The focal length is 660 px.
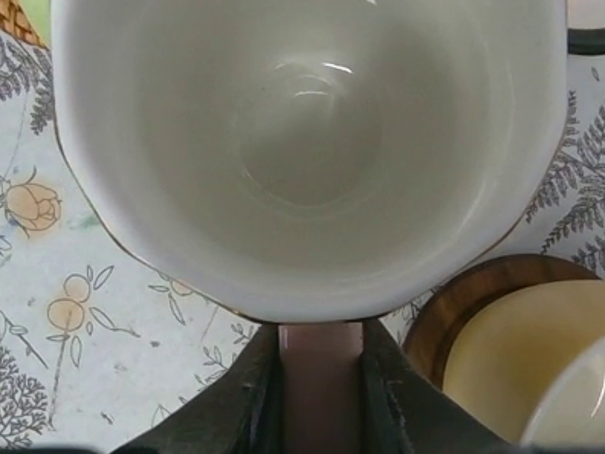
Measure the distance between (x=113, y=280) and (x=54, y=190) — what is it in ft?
0.12

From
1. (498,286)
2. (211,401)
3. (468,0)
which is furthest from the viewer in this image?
(498,286)

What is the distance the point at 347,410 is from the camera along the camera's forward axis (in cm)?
12.0

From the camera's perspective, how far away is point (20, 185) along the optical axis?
230 mm

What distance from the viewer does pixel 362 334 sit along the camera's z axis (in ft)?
0.41

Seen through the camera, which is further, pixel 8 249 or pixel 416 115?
pixel 8 249

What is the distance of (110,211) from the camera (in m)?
0.10

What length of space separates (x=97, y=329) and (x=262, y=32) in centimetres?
13.9

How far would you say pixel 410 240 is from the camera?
0.386 feet

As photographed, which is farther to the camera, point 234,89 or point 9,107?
point 9,107

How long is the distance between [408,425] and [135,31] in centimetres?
7.8

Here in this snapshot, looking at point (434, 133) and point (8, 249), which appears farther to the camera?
point (8, 249)

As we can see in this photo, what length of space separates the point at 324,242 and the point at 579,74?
149mm

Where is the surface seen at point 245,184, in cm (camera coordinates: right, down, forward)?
(-1.2, -0.9, 14.0)

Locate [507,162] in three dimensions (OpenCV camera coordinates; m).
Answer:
(0.035, -0.011, 0.110)

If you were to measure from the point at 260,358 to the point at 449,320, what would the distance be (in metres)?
0.13

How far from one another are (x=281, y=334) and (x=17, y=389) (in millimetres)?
149

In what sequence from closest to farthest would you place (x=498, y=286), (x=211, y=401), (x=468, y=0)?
(x=211, y=401) → (x=468, y=0) → (x=498, y=286)

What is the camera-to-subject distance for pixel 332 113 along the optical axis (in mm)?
145

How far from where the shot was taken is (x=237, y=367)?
0.11 m

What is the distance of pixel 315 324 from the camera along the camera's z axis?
0.12m

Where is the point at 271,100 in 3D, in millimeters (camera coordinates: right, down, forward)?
(-6, -27, 142)

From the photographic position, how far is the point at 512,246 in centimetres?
23.3
